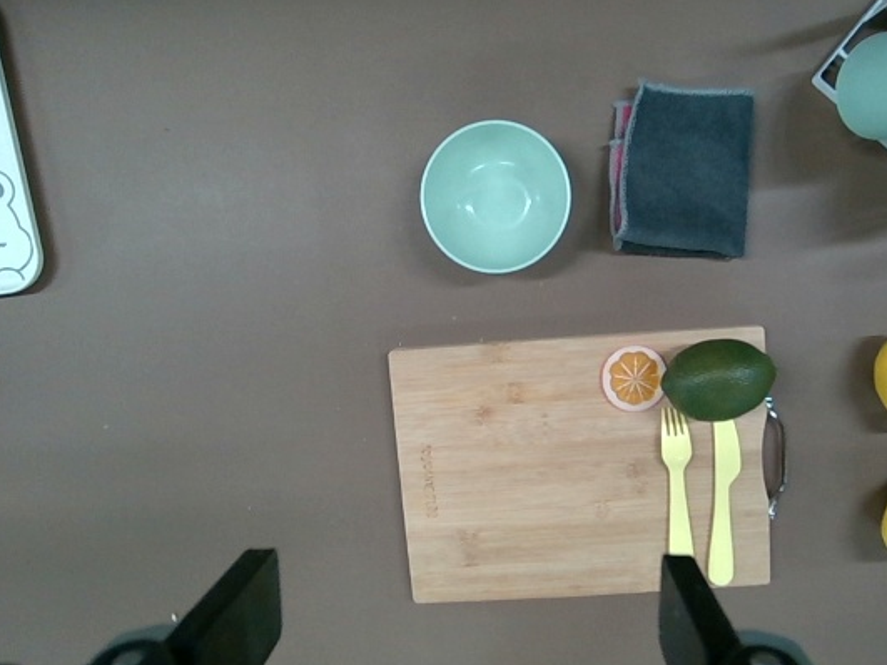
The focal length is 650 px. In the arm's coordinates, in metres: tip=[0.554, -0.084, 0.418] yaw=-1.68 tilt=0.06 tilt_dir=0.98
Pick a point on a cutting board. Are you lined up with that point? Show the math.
Cutting board: at (582, 465)
Where the gripper would land: (524, 360)
Error right in the picture ~ 0.051 m
Error up in the picture ~ -0.095 m
Picture right, in the arm's axes = (cos(yaw), sin(yaw)) = (cos(-1.68), sin(-1.68)) = (-0.109, -0.994)
Picture up, in the arm's axes = (-sin(yaw), cos(yaw)) = (0.994, -0.109)
Move = error right * picture right + error up * picture up = 0.051 * (-0.109, -0.994) + (-0.095) * (0.994, -0.109) = (-0.100, -0.040) m
Target = tip + move = (0.554, -0.084) + (-0.100, -0.040) = (0.454, -0.124) m
Length of the move = sqrt((-0.100)**2 + (-0.040)**2) = 0.108 m
Lined up (within 0.02 m)? 0.108 >= 0.02, so no
